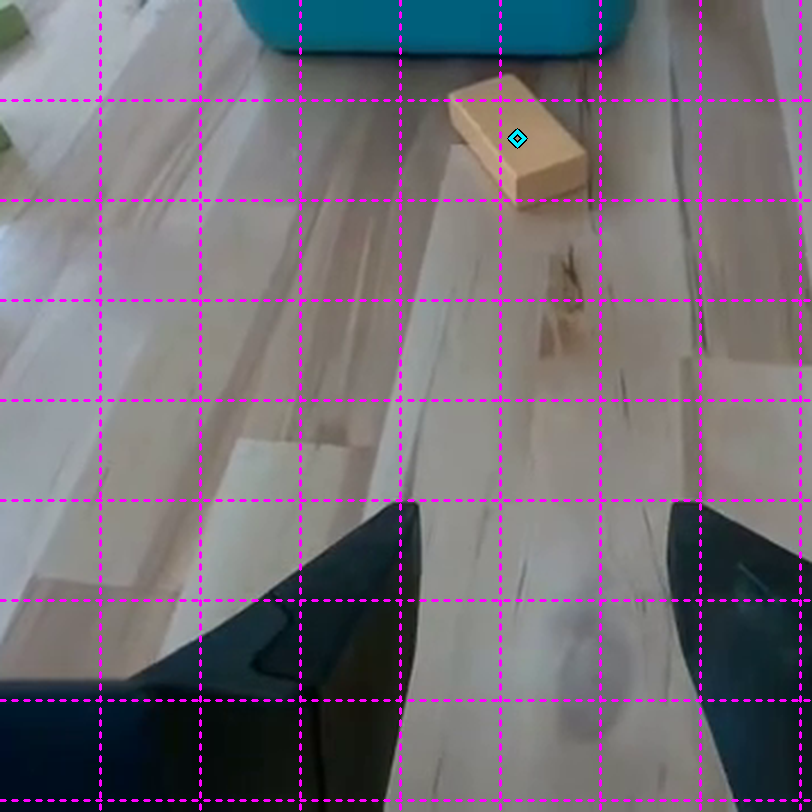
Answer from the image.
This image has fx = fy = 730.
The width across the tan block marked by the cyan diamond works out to 3.3 cm.
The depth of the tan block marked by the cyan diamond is 27.3 cm.
